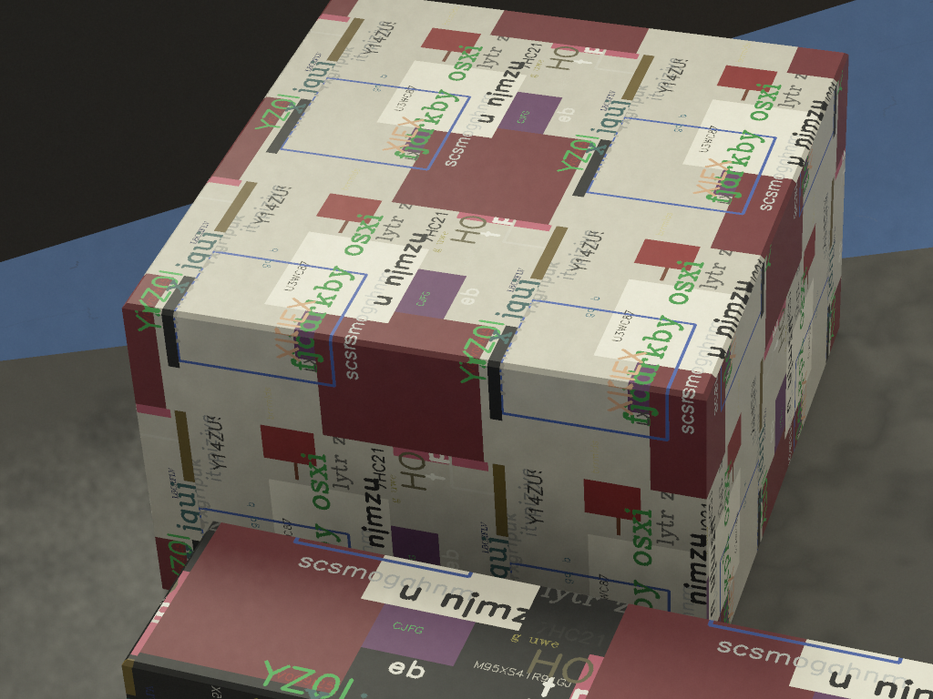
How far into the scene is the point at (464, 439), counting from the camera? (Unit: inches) Looking through the camera, the point at (464, 439) is about 21.4 in away.
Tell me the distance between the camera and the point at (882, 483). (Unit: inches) In this image, the depth of the point at (882, 483) is roughly 24.0 in.
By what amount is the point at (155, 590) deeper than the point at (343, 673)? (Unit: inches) Seen from the camera, the point at (155, 590) lies further off than the point at (343, 673) by about 3.4 in.
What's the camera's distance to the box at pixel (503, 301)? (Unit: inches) Relative to the camera, the box at pixel (503, 301) sits at a depth of 21.5 in.
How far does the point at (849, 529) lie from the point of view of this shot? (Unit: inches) The camera's distance to the point at (849, 529) comes out to 23.5 in.
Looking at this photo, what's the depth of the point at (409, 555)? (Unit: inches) The point at (409, 555) is at a depth of 22.3 in.
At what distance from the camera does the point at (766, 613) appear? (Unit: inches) The camera is separated from the point at (766, 613) by 22.8 in.
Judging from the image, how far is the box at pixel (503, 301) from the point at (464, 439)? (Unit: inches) Going straight from the box at pixel (503, 301) to the point at (464, 439) covers 1.0 in.
